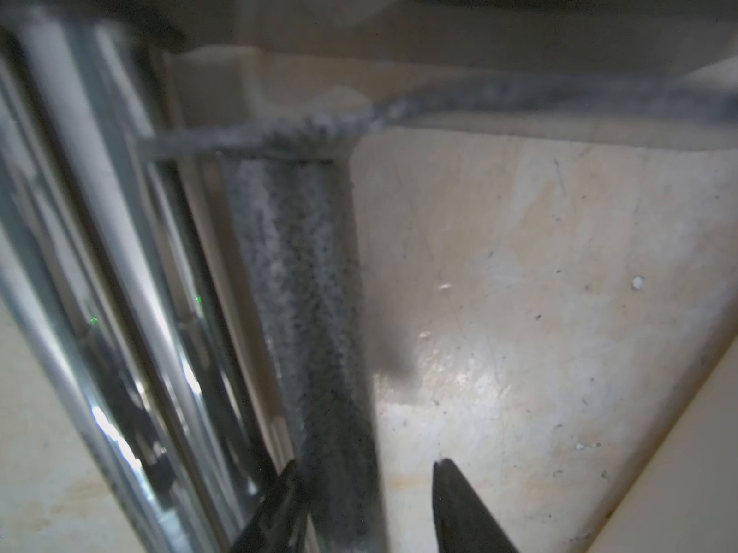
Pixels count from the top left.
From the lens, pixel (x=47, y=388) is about 93 millimeters away.
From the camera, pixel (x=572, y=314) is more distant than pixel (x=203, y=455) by 27 millimeters.
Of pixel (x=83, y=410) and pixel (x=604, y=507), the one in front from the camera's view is pixel (x=83, y=410).
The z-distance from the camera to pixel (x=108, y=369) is 68 millimeters.
